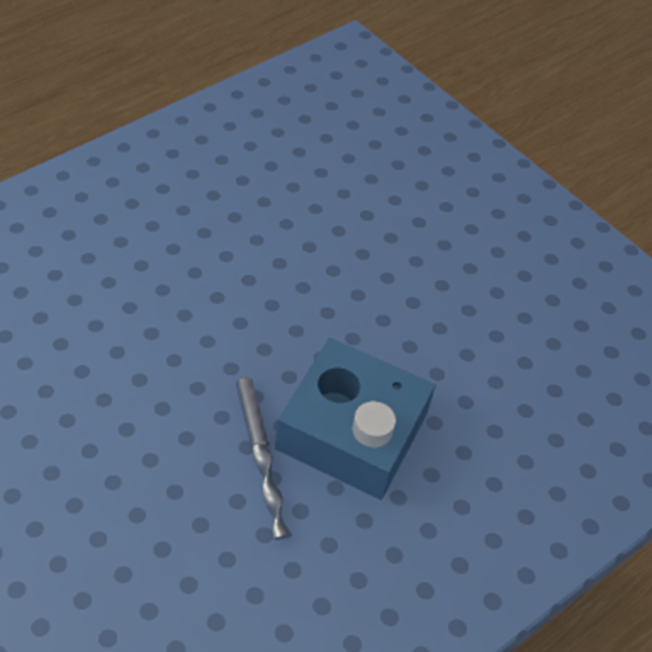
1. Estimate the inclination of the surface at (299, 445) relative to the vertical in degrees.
0 degrees
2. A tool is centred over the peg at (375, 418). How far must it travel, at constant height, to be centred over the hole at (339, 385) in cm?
4.2cm
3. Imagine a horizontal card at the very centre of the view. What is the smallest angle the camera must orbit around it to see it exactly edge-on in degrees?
52 degrees
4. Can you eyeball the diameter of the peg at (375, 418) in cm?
2.7cm
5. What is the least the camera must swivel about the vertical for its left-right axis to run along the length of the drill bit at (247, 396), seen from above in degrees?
76 degrees
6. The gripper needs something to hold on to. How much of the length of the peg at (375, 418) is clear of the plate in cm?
1.4cm
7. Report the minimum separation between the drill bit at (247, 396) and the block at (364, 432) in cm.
0.4cm
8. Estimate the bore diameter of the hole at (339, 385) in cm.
3.0cm
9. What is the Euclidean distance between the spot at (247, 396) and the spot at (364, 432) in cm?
10.2cm
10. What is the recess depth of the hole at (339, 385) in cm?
3.2cm
